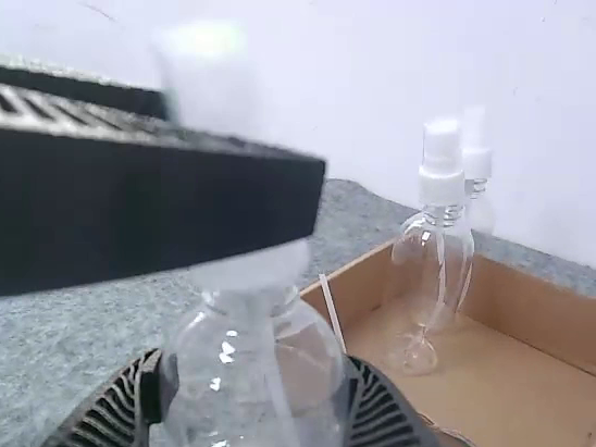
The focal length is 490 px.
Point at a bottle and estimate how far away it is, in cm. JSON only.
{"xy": [433, 247], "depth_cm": 26.5}
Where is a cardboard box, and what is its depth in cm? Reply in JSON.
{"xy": [507, 401], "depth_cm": 28.7}
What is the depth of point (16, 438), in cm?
25.4
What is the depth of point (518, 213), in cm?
44.7
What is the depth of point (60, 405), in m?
0.274
